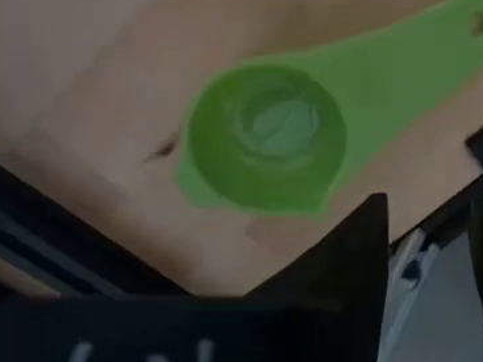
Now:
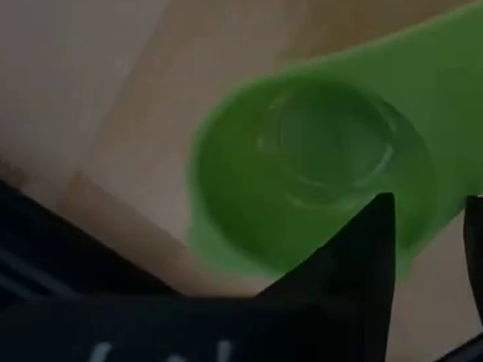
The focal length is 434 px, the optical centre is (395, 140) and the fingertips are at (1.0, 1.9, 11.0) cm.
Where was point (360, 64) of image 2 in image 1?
[310, 63]
